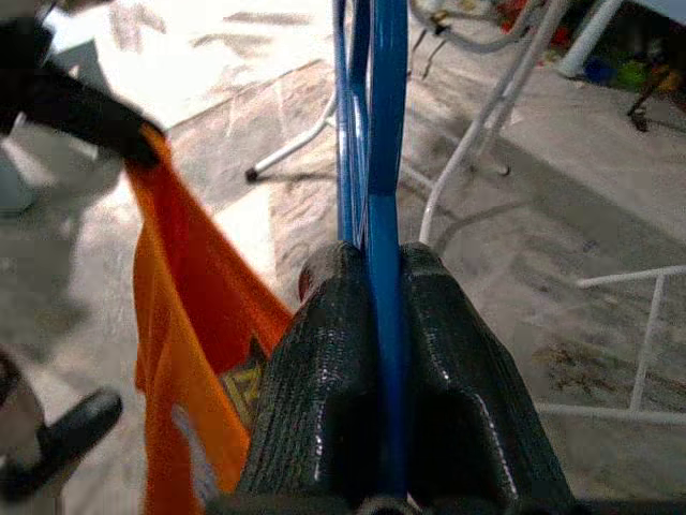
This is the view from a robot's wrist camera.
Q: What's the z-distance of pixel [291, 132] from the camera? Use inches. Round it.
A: 49 in
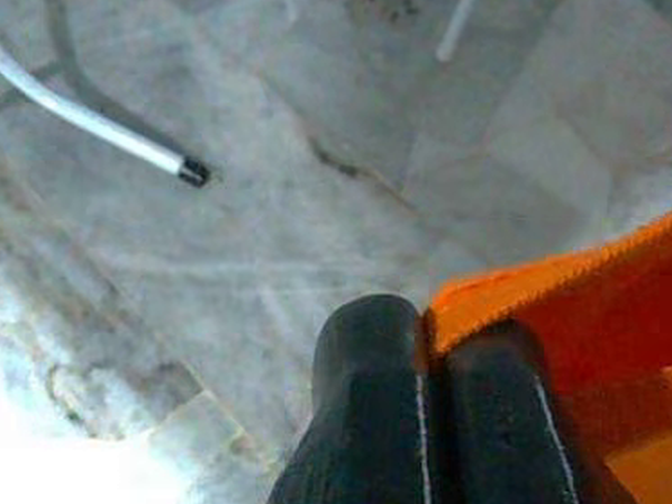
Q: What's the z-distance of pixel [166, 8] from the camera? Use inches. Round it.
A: 41 in
